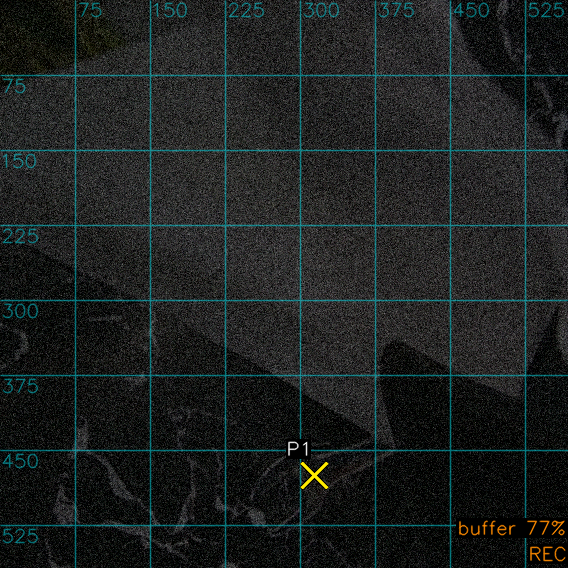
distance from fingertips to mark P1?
That's about 19.0 centimeters.
